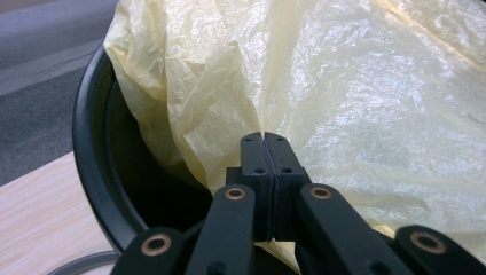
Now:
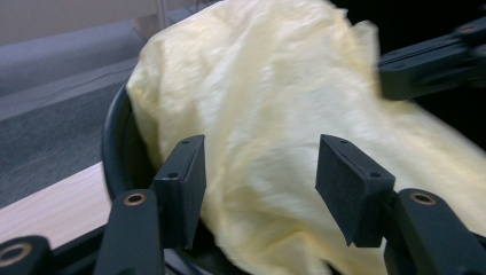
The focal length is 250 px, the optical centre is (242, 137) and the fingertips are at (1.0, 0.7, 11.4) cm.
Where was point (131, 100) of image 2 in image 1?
[112, 63]
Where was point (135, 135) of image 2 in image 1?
[123, 110]
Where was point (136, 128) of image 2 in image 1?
[124, 101]
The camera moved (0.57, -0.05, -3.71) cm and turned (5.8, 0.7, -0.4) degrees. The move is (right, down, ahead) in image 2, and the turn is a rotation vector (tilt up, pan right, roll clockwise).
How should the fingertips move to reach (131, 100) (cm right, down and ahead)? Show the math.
Same point in image 1: (112, 63)
Lens distortion: small
With the camera's turn undone = (112, 63) rotated by (-5.8, -0.7, 0.4) degrees = (112, 89)
Shift in x = 112 - 131 = -19 px
Pixels from centre = 112 - 242 = -130 px
Depth = (focal length * move right - pixels from centre * move ahead) / shift = (250 * 0.57 - (-130) * (-3.71)) / (-19) = (142.5 - 482.3) / (-19) = -339.8 / (-19) = 17.9 cm
Right of the camera = (x - centre x) * depth / focal length = (131 - 242) * 17.9 / 250 = -7.9 cm
Down from the camera = (y - centre y) * depth / focal length = (100 - 137) * 17.9 / 250 = -2.6 cm
Offset = (right, down, depth) - fingertips = (-7.9, -2.6, 17.9) - (1.0, 0.7, 11.4) = (-8.9, -3.3, 6.5) cm
If I closed now, would that point be between the fingertips? no
